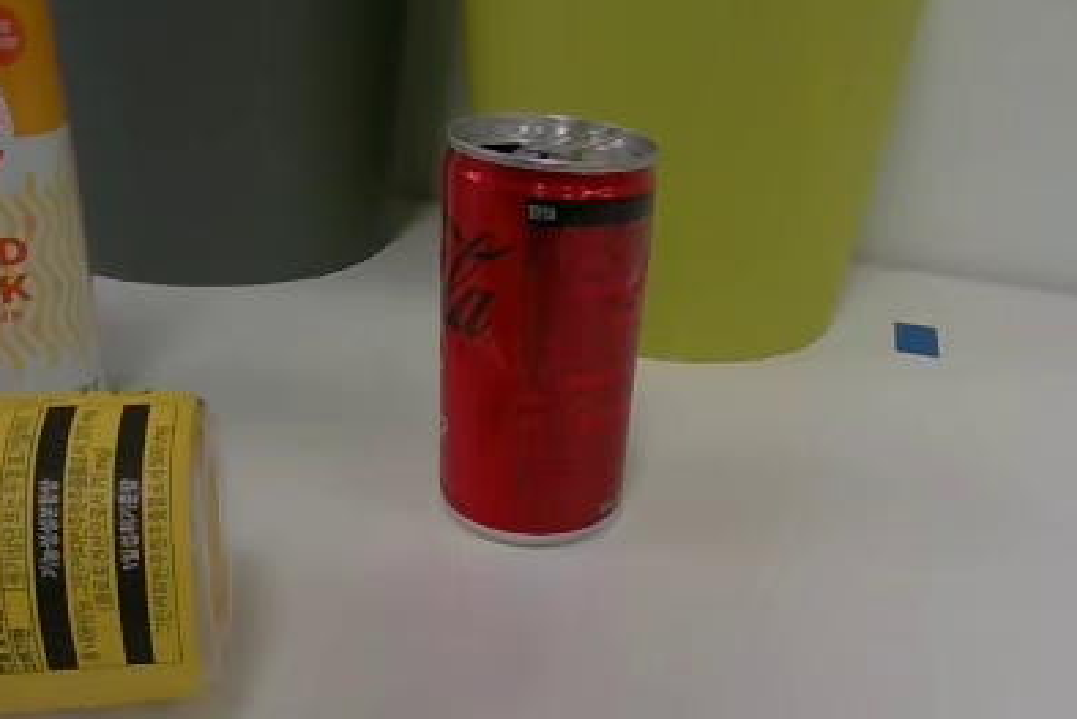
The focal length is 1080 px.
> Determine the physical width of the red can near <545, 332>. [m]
0.051m
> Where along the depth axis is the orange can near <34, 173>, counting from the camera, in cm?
27.8cm
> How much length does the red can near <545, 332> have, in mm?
111mm
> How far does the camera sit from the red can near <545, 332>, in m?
0.261m
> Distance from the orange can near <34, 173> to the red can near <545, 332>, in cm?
14.4cm
